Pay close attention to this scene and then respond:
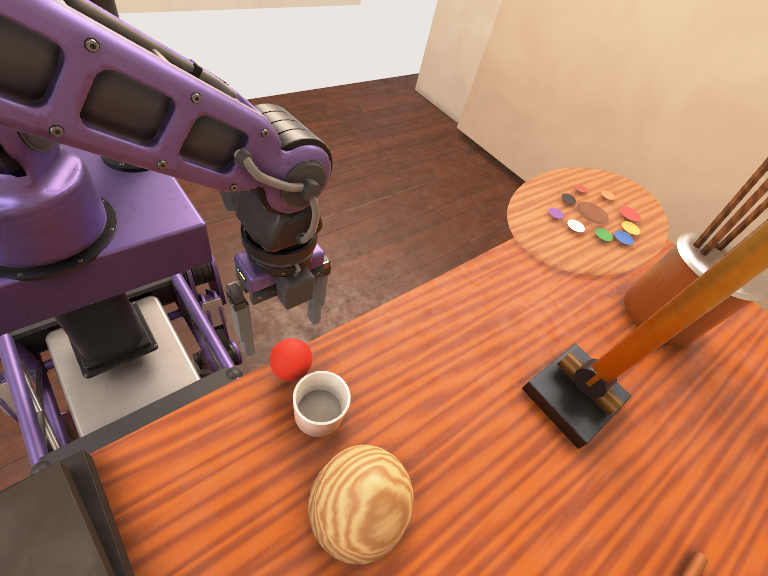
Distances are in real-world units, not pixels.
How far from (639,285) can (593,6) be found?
63.26 inches

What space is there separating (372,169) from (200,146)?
203.0cm

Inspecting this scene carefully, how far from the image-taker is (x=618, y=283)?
82.5 centimetres

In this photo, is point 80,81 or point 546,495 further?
point 546,495

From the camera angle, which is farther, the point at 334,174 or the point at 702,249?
the point at 334,174

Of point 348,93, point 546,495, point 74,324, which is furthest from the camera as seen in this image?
point 348,93

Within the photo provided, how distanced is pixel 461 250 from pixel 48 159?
1.676 meters

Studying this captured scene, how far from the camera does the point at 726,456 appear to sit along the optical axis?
62.2cm

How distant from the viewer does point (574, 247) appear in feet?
2.837

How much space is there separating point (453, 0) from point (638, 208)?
6.692ft

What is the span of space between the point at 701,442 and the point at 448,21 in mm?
2613

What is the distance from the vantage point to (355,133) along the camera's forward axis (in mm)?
2389

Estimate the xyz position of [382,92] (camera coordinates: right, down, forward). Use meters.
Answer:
(-0.010, -1.326, 2.773)

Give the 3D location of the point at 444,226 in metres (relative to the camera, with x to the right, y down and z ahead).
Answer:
(0.299, -0.304, 2.019)

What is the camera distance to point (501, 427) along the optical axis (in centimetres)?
58.0

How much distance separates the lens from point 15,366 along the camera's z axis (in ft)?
2.307

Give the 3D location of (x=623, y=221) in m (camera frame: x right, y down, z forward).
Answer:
(0.564, -0.157, 0.963)

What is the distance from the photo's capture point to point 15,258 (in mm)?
437

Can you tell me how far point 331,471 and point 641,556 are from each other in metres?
0.406

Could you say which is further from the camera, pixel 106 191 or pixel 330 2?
pixel 330 2

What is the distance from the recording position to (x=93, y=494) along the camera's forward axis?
0.416 metres

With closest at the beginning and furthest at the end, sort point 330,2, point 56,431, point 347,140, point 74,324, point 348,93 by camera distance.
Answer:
point 74,324 → point 56,431 → point 347,140 → point 348,93 → point 330,2

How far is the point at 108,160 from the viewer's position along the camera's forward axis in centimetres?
58.1
